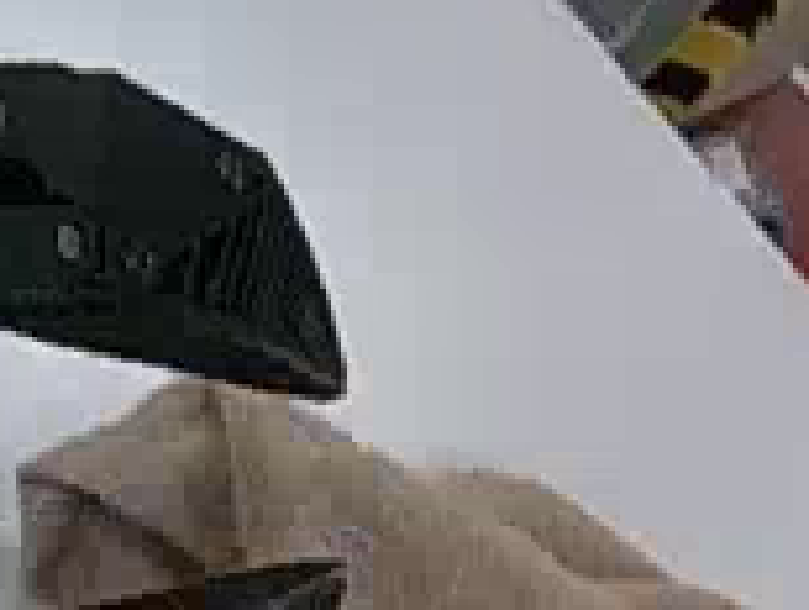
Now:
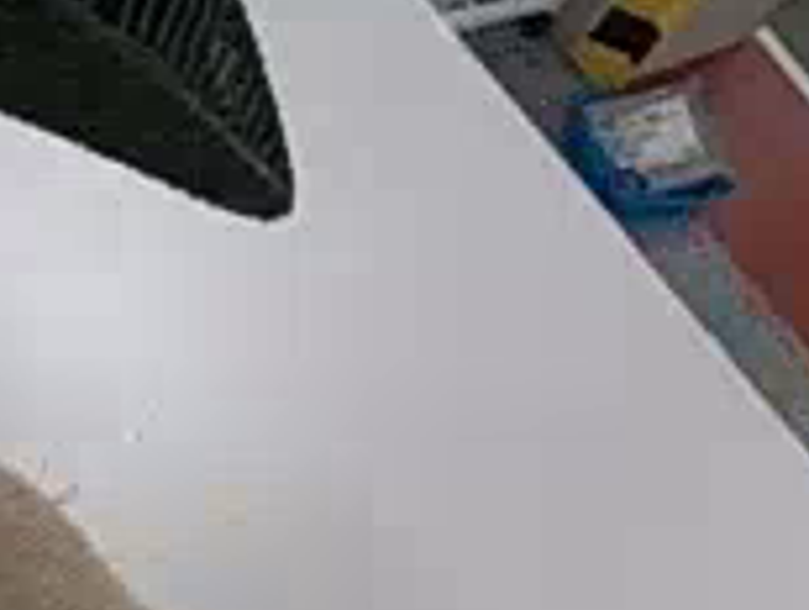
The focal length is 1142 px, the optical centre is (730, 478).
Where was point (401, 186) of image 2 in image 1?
[706, 325]
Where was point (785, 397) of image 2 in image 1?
out of view
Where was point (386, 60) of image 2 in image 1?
[672, 208]
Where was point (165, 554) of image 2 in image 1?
out of view
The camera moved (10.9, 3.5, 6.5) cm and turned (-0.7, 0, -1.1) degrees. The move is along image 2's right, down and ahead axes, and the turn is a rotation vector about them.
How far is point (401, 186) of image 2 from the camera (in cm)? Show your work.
Same point in image 1: (706, 325)
Lens distortion: small
Corrected for the turn = (706, 325) rotated by (0.7, 0, 1.1) degrees = (709, 310)
Disparity in x = 709 - 401 = 308 px
Pixels from centre = 709 - 730 = -21 px
Depth = (focal length * move right - pixels from centre * move ahead) / disparity = (1142 * 10.9 - (-21) * 6.5) / 308 = (12447.8 - (-136.5)) / 308 = 12584.3 / 308 = 40.9 cm
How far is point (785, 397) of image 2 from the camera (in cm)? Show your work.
Same point in image 1: out of view, so can't triangulate
Estimated depth ~ 208.9 cm
